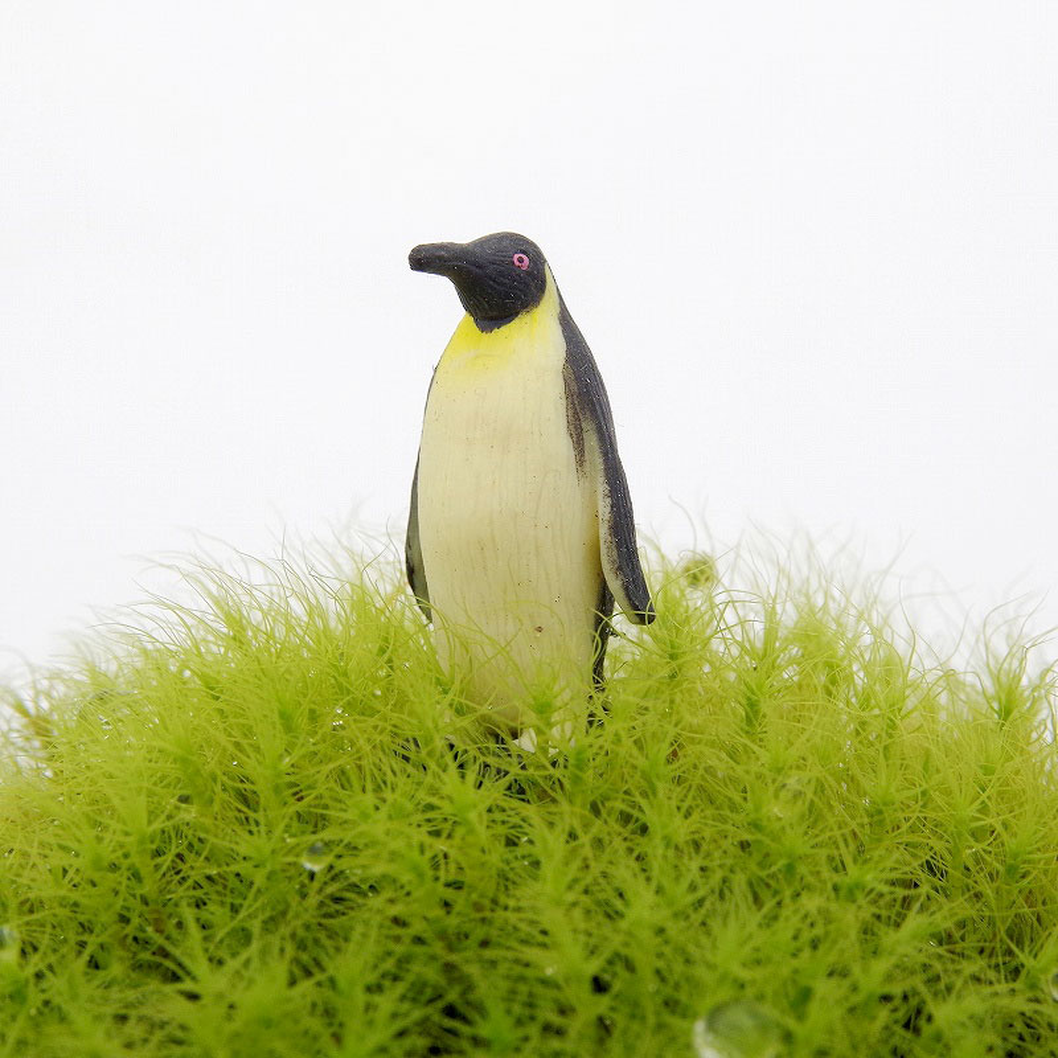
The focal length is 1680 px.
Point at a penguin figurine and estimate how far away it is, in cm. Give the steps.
Location: (521, 493)
Opposite edges: (497, 236), (533, 743)
Size in the image = √((533 - 497)² + (743 - 236)²) = 508 px
True size ≈ 3.5 cm
Distance = focal length · true size / size in the image = 1680 · 3.5 / 508 = 11.6 cm
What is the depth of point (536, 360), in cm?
11.6
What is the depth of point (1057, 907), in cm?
10.7
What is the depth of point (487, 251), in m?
0.116
